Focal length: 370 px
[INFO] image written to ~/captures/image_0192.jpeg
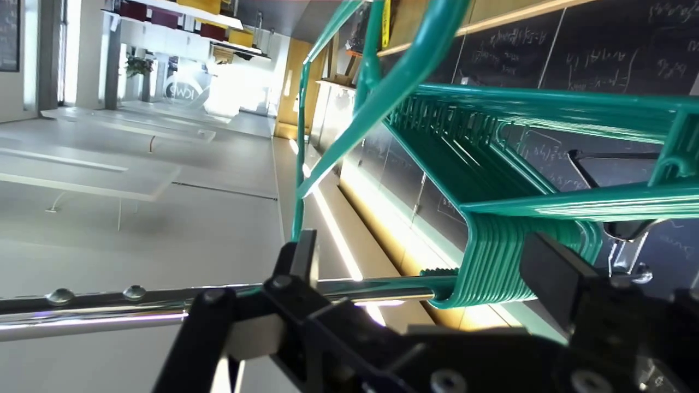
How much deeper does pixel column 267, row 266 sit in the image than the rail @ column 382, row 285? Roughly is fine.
2.7 m.

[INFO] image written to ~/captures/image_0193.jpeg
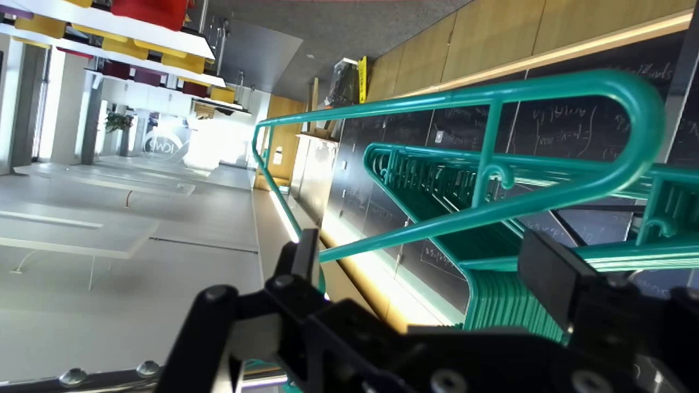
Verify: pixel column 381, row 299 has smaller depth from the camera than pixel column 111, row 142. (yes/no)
Yes.

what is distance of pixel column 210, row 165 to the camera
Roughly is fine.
7.6 m.

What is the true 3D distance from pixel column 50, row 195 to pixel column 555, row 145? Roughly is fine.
5.9 m.

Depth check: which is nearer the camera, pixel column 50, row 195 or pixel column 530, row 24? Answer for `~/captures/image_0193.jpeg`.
Pixel column 530, row 24.

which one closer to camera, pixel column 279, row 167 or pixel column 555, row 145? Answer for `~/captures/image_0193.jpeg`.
Pixel column 555, row 145.

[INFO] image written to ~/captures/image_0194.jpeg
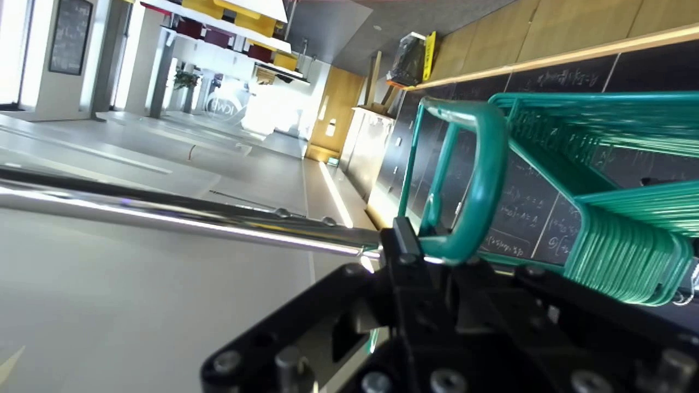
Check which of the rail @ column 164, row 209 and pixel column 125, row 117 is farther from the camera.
Pixel column 125, row 117.

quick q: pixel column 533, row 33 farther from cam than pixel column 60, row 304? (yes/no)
Yes.

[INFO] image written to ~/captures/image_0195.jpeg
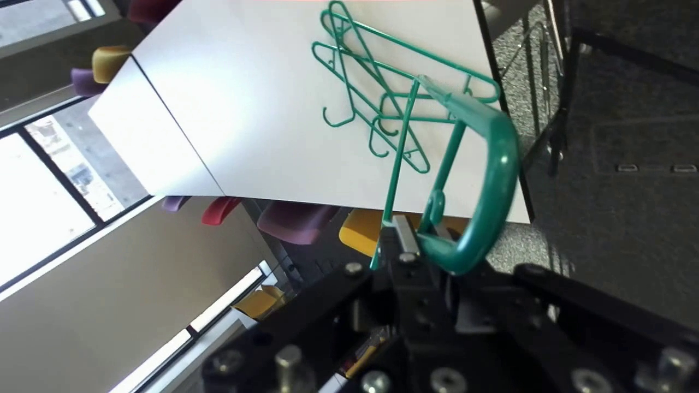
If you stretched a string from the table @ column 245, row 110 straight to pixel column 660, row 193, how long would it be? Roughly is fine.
1.4 m.

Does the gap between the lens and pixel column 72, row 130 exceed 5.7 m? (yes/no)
No.

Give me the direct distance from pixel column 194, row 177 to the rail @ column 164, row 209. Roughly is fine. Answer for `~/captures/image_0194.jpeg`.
3.9 m.

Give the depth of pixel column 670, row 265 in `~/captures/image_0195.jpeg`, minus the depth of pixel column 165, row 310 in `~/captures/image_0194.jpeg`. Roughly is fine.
-0.9 m.

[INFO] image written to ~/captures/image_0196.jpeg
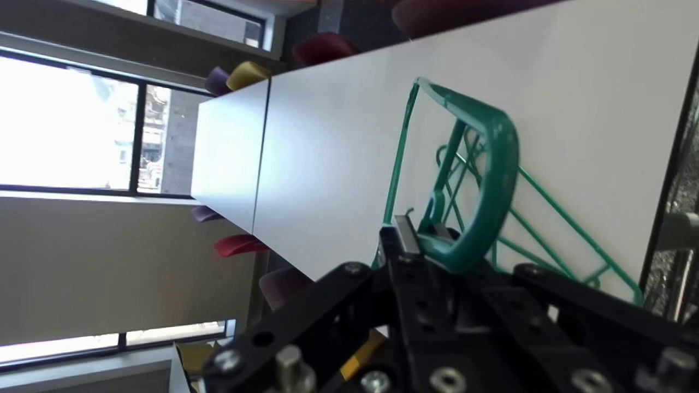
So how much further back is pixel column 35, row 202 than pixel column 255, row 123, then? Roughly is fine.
0.9 m.

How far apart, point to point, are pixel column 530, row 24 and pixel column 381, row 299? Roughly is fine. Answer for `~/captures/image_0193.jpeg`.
2.7 m.

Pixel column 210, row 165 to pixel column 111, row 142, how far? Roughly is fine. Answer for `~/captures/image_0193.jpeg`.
1.8 m.

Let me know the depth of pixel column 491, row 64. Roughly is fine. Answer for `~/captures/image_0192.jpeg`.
2.5 m.

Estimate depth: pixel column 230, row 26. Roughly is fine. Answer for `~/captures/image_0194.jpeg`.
4.4 m.

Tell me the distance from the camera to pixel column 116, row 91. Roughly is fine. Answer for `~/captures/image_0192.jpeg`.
7.1 m.

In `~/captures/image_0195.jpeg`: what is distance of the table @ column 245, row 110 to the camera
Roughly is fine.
1.2 m.

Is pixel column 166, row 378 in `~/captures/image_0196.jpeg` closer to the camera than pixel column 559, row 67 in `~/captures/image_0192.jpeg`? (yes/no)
No.

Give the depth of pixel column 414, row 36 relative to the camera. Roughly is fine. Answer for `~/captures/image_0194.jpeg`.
5.1 m.

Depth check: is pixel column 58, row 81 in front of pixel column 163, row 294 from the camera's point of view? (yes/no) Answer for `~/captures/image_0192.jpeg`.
No.

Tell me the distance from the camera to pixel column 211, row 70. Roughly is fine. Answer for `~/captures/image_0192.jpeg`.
7.1 m.

